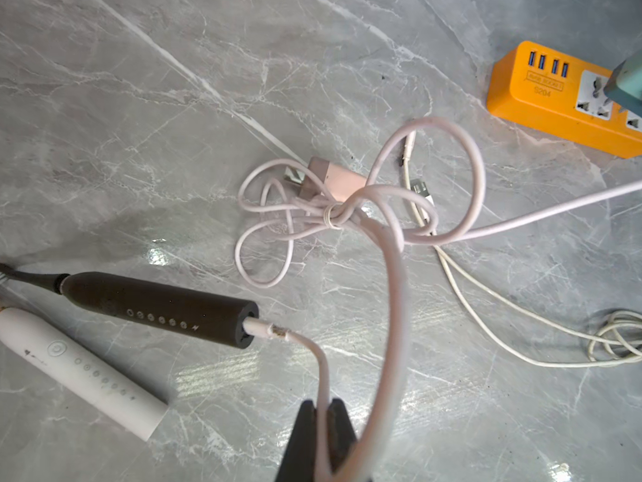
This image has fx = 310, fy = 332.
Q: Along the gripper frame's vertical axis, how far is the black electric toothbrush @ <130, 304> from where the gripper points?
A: Move the gripper 31 millimeters down.
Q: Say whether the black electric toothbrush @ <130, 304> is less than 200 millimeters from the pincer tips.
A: yes
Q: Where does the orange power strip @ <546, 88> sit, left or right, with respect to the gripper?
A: That's right.
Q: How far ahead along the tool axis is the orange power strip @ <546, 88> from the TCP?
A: I'd say 225 millimeters.
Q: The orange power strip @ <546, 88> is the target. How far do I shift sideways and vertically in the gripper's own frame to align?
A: Move the gripper 186 millimeters right and 74 millimeters up.
